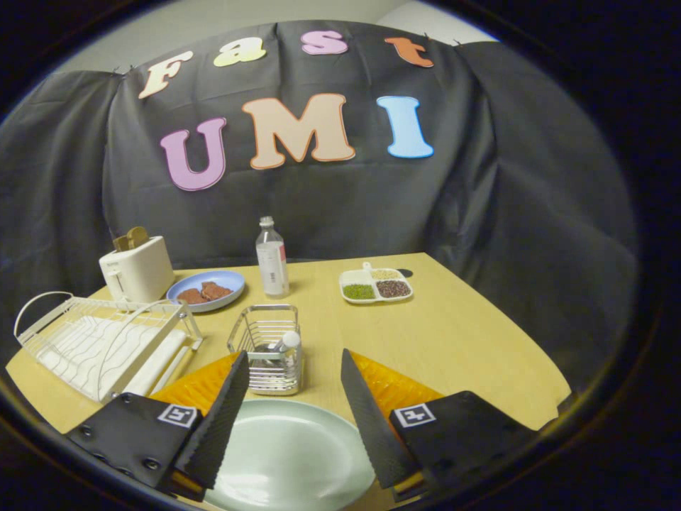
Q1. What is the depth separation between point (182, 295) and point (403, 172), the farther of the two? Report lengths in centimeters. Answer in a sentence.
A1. Seen from the camera, point (403, 172) lies further off than point (182, 295) by about 26.4 cm.

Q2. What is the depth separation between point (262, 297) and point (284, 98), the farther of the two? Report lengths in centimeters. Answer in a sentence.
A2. Seen from the camera, point (284, 98) lies further off than point (262, 297) by about 10.6 cm.

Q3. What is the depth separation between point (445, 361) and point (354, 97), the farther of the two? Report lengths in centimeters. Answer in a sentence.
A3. Seen from the camera, point (354, 97) lies further off than point (445, 361) by about 32.9 cm.

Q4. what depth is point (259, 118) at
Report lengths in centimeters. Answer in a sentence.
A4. In this image, the depth of point (259, 118) is roughly 62.2 cm.

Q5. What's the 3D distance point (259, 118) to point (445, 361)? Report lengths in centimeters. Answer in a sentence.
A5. A string stretched from point (259, 118) to point (445, 361) would measure 89.5 cm.

